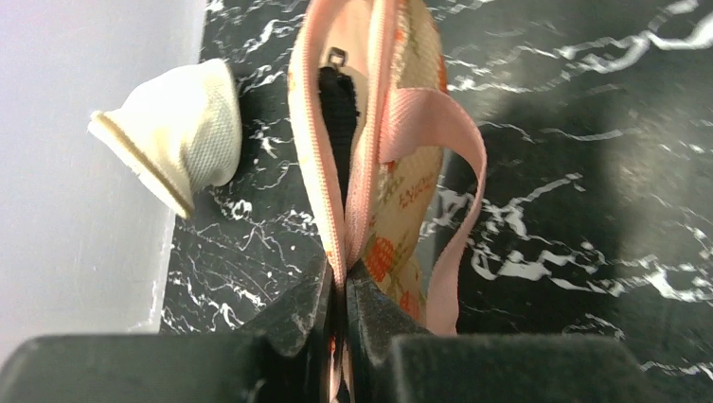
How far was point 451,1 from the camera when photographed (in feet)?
1.070

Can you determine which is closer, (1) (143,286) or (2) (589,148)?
(2) (589,148)

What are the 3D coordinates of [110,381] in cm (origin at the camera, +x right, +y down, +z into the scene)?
(-1.9, 1.4, 3.1)

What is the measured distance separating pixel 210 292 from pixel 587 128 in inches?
18.10

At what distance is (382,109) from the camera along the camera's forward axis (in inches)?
4.81

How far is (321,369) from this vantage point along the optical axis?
9.4cm

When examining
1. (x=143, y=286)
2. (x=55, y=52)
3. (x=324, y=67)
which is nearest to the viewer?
(x=324, y=67)

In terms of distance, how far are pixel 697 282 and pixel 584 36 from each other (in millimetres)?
155

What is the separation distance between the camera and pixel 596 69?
252 millimetres

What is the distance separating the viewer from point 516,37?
287mm

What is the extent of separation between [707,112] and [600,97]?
51mm

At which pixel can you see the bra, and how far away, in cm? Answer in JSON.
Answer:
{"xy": [335, 122], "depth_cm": 12.1}

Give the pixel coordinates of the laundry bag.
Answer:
(397, 199)

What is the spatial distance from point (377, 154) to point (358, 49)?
3.5 cm

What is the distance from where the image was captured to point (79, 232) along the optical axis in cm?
55.5

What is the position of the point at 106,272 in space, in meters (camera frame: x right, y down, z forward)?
(-0.368, 0.105, 0.586)

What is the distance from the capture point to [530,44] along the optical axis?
28.0 centimetres

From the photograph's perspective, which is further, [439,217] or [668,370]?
[439,217]

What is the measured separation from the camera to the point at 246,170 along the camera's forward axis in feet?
1.633
